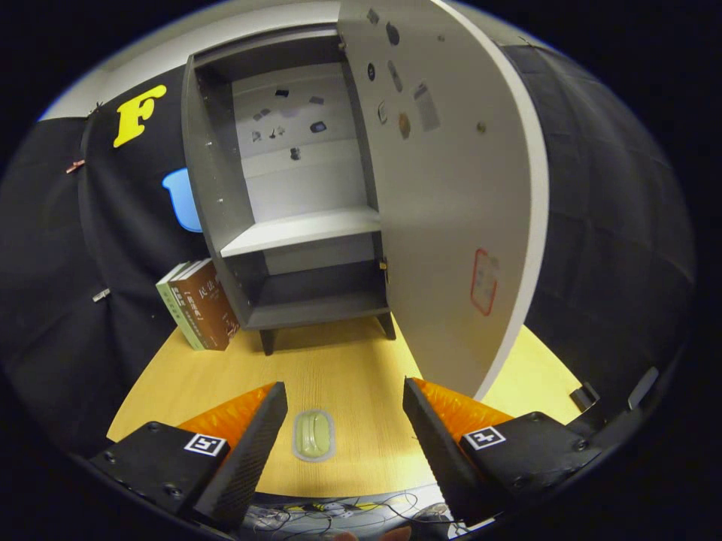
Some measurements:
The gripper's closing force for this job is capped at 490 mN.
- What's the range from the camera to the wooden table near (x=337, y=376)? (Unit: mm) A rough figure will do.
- Looks like 509 millimeters.
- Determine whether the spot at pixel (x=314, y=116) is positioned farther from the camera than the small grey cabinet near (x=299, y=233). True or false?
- True.
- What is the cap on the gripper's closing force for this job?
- The gripper's closing force is capped at 490 mN.
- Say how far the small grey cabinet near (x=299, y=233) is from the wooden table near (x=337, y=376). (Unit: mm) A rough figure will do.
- About 369 millimeters apart.
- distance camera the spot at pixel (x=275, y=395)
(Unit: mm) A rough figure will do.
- About 116 millimeters from the camera.
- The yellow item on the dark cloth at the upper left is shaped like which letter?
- The letter F
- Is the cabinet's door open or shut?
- Open
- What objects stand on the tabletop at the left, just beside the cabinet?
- Books
